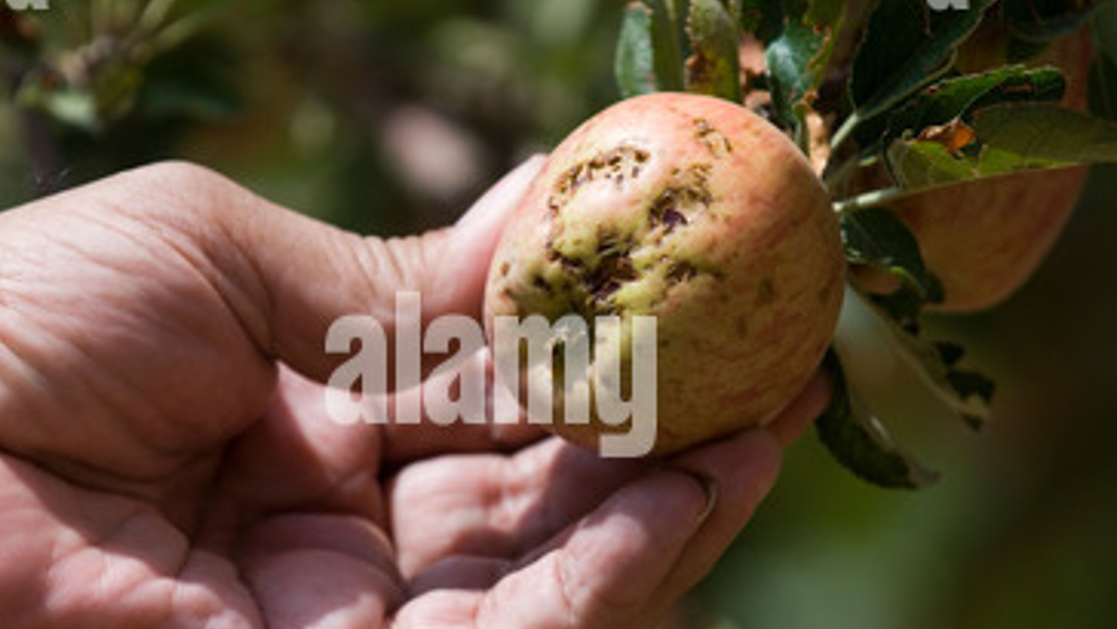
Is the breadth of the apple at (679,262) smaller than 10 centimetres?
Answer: yep
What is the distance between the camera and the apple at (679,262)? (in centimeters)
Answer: Roughly 45.8 centimetres.
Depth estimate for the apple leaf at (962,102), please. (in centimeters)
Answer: Estimated at 45.3 centimetres.
